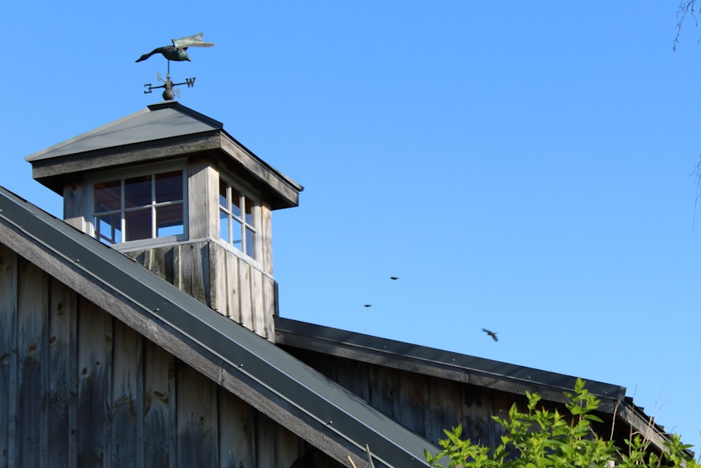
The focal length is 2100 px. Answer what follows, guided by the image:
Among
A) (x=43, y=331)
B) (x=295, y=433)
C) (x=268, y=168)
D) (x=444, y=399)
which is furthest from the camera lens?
(x=268, y=168)

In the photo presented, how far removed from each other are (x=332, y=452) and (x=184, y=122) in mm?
9878

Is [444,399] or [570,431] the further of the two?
[444,399]

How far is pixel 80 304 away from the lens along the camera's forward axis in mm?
16556

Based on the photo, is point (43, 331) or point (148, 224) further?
point (148, 224)

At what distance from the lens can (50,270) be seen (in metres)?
16.0

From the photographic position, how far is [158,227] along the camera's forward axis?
22370 mm

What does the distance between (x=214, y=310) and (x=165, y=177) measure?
2721 mm

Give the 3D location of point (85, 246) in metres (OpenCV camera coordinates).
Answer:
(-2.00, 0.10, 15.88)

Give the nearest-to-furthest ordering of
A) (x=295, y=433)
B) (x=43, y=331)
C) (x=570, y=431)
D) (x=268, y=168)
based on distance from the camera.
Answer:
(x=570, y=431) → (x=295, y=433) → (x=43, y=331) → (x=268, y=168)

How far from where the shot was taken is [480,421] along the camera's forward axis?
1966cm

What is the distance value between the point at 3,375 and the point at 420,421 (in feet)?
16.4

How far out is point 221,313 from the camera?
69.3ft

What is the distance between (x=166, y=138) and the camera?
2204 centimetres

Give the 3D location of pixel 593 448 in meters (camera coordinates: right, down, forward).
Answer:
(0.96, 0.85, 8.28)

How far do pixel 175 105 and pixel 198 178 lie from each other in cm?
324

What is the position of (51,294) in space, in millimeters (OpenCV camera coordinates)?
(-2393, 482, 16792)

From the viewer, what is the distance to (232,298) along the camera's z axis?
71.4 feet

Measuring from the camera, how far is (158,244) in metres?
21.7

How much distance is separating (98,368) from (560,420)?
766cm

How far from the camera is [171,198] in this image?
2274cm

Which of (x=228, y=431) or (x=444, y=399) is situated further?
(x=444, y=399)

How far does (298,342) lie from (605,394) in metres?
4.88
